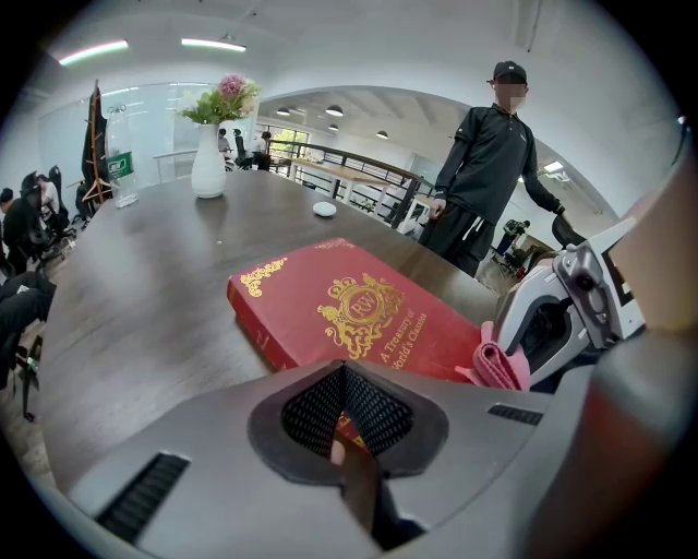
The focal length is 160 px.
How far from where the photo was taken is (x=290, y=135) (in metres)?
3.960

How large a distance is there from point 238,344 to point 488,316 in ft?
1.496

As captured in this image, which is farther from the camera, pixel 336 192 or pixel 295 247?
pixel 336 192

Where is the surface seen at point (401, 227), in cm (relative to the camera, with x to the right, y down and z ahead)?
(89.8, -82.3, 246.3)

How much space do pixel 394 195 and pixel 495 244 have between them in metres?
2.895

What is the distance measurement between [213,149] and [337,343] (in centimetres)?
54.3

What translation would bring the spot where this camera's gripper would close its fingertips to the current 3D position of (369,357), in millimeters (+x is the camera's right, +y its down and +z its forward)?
(11, 8, 11)

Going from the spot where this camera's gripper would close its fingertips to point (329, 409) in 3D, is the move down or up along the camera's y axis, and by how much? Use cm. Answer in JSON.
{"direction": "down", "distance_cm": 2.3}

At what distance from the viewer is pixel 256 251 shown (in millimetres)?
249

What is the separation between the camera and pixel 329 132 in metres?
4.155

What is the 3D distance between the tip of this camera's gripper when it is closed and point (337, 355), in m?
0.015

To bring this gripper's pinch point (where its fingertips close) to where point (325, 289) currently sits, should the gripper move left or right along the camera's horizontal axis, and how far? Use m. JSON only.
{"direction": "left", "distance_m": 0.027}

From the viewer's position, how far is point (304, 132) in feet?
13.488

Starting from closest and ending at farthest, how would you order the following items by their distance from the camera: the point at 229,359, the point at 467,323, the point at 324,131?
1. the point at 229,359
2. the point at 467,323
3. the point at 324,131

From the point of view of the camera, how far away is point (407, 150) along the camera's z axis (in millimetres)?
3700

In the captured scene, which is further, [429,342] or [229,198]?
[229,198]

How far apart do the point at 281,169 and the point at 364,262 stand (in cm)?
493.9

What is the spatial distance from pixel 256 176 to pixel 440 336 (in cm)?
89.5

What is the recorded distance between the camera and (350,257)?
0.215 metres

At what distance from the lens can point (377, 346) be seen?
5.14 inches

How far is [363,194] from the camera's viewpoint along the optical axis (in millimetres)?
2740

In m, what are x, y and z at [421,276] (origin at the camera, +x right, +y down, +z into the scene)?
(0.166, -0.006, 0.339)

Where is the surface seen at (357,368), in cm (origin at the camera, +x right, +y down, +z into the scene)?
(0.8, 5.7, 9.7)

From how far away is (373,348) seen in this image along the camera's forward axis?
12.8cm

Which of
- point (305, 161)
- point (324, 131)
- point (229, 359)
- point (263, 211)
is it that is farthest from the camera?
point (324, 131)

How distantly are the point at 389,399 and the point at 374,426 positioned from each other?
2.5 centimetres

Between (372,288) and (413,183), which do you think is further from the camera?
(413,183)
